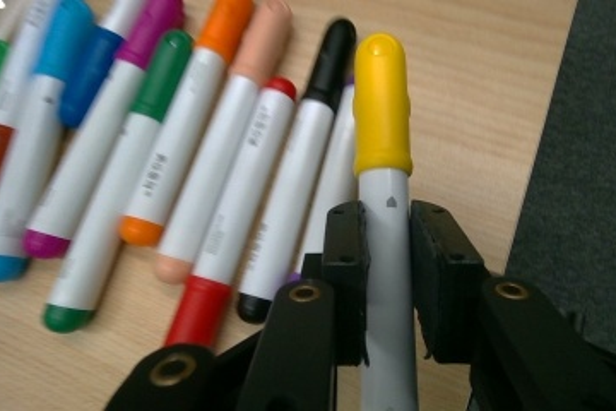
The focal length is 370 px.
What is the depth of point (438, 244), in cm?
8.0
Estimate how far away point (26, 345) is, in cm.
14.7
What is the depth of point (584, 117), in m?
0.856
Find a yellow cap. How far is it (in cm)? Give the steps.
Pixel: (380, 69)
Edges: (354, 104), (407, 103)
Apparent size = √((407 − 354)² + (104 − 103)²) = 53 px
True size ≈ 1.6 cm
Depth = focal length × true size ÷ apparent size = 370 × 1.6 ÷ 53 = 11.2 cm
